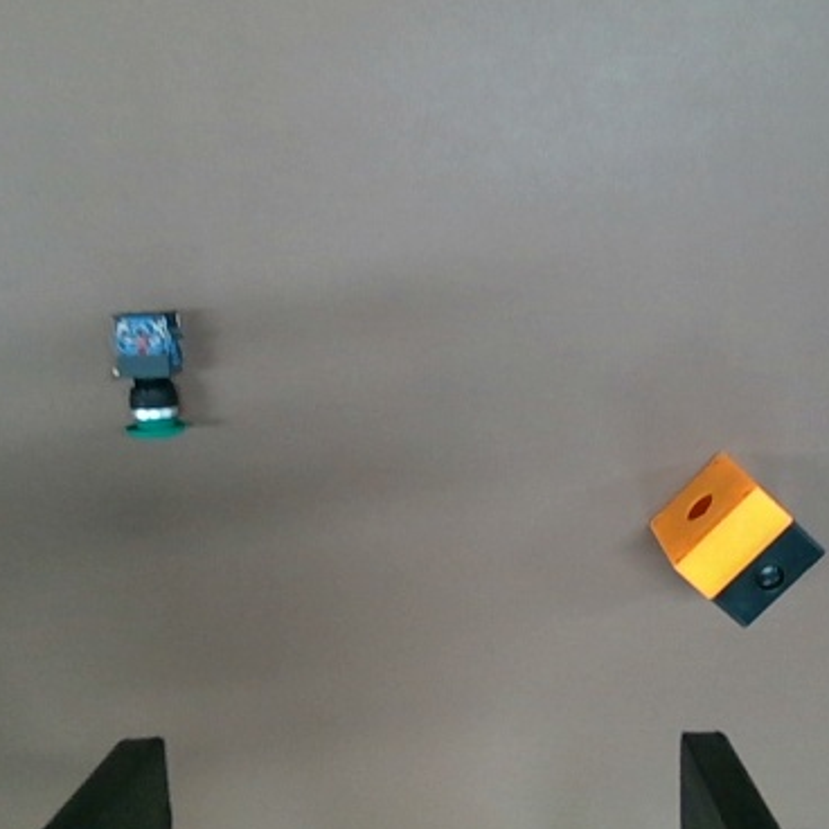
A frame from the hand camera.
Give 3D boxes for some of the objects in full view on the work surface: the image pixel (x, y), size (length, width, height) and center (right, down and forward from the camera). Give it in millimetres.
1. orange and black block: [724, 532]; [72, 71, 77]; [205, 75, 555] mm
2. small blue toy figure: [147, 348]; [78, 40, 28]; [-165, -27, 569] mm

